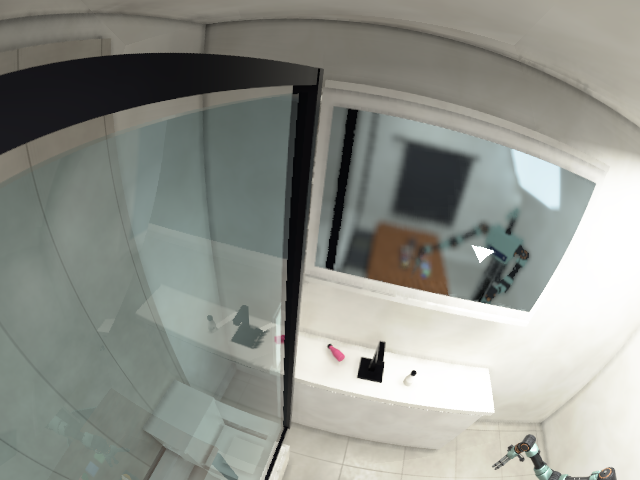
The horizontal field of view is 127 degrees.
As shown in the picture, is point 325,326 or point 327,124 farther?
point 325,326

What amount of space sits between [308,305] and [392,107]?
1.254 meters

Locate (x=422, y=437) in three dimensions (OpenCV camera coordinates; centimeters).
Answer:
(79.4, 153.0, 176.5)

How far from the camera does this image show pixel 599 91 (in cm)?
62.2

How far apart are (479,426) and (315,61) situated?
10.298ft

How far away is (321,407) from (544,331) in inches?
63.66

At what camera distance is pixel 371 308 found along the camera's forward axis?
1654 millimetres

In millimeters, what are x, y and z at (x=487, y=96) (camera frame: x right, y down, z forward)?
(689, -590, 941)

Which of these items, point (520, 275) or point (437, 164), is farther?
point (520, 275)

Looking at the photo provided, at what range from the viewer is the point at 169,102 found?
1.030 meters

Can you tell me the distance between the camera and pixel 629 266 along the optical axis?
103.0 centimetres

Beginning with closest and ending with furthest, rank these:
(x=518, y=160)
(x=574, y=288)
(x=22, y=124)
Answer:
1. (x=22, y=124)
2. (x=518, y=160)
3. (x=574, y=288)

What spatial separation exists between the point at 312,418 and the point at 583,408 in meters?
2.470

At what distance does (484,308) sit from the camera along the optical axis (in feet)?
4.280

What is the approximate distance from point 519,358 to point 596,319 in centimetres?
64.5

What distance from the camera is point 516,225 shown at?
104.2 centimetres

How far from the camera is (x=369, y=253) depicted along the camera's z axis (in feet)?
4.271

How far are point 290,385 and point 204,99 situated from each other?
1.464 metres

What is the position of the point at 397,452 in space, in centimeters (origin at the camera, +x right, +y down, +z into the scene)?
(65.0, 178.2, 189.3)

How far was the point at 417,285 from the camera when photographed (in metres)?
1.325

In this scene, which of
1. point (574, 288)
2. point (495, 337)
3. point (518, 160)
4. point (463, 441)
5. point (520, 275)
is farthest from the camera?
point (463, 441)

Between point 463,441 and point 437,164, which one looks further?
point 463,441

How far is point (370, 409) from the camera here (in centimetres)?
165.4
